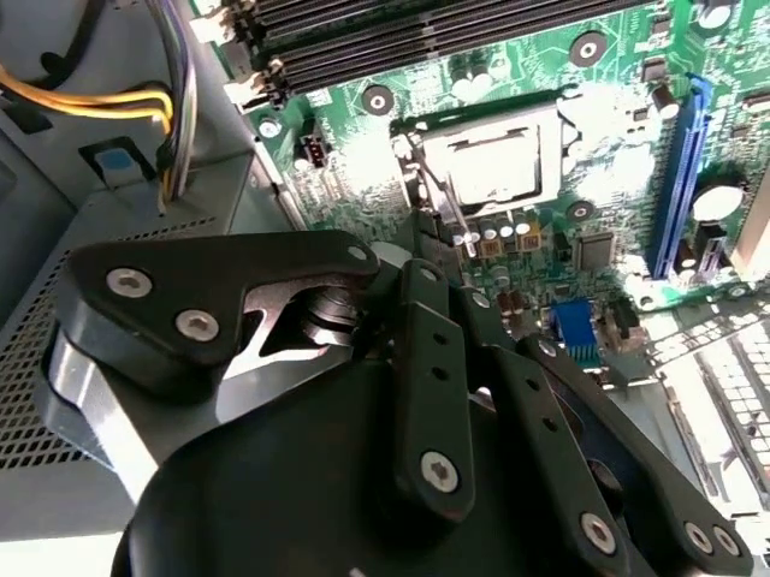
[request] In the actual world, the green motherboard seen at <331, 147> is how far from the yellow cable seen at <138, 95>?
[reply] 7.5 cm
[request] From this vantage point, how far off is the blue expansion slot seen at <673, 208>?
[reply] 20.2 cm
